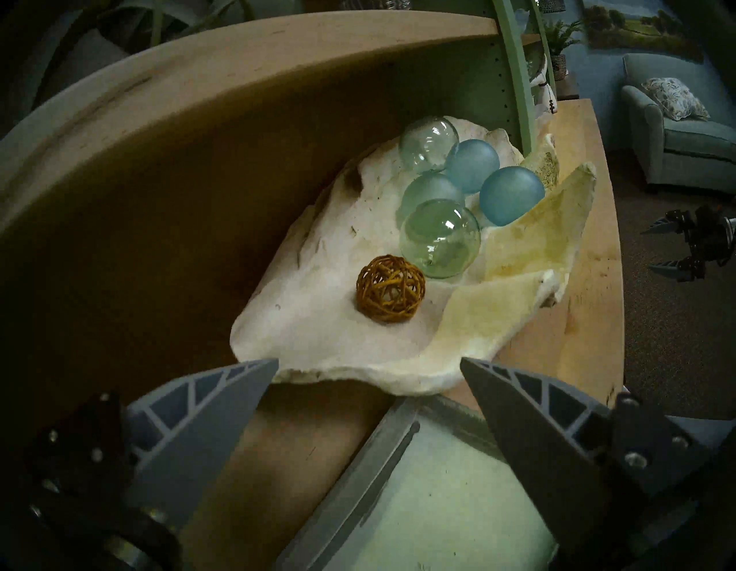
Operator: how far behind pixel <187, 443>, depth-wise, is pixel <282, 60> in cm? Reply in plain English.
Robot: Pixel <282, 60> is farther from the camera than pixel <187, 443> by 6.3 cm.
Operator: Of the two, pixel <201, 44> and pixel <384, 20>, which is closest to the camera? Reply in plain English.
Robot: Comparing how far pixel <201, 44> and pixel <384, 20> are from the camera, the nearer is pixel <201, 44>.
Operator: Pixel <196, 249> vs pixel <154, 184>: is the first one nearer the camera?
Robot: no
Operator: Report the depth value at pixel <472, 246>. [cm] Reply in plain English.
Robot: In camera coordinates, pixel <472, 246> has a depth of 35.0 cm.
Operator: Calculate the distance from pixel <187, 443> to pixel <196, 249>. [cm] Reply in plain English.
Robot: distance from pixel <187, 443> to pixel <196, 249> is roughly 34.9 cm
